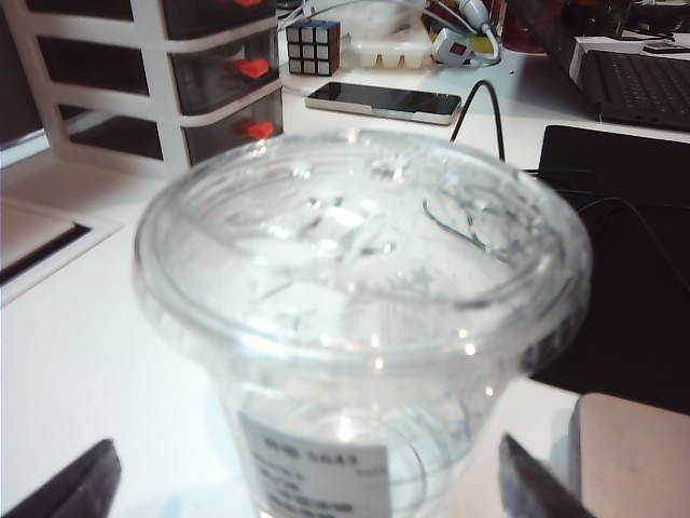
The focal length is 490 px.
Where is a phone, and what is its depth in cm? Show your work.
Location: (408, 105)
Endpoints: (311, 94), (458, 110)
Apparent size = sqrt((458 - 311)^2 + (110 - 94)^2) = 148 px
Real size ≈ 16.1 cm
Distance = focal length * real size / apparent size = 490 * 16.1 / 148 = 53.3 cm
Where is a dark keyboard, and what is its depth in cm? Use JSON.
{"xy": [650, 83], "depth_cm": 59.5}
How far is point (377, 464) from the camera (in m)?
0.097
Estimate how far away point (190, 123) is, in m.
0.345
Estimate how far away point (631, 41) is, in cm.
82.5
